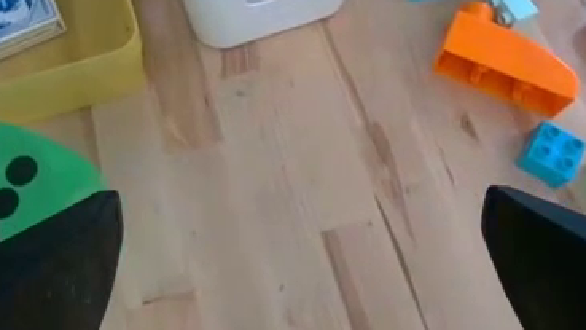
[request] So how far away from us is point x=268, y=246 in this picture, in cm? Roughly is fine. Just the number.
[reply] 34
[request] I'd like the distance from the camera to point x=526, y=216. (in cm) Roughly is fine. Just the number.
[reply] 10
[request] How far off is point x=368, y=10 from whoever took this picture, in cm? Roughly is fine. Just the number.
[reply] 41
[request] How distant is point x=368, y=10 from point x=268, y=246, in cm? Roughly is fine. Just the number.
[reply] 20
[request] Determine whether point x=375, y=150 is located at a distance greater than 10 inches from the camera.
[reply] Yes
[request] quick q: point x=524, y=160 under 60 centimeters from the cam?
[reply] Yes
